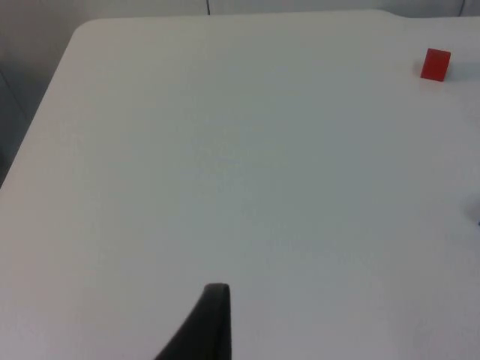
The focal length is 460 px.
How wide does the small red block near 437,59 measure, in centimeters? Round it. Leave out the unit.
3
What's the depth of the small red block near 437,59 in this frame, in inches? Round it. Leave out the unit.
23
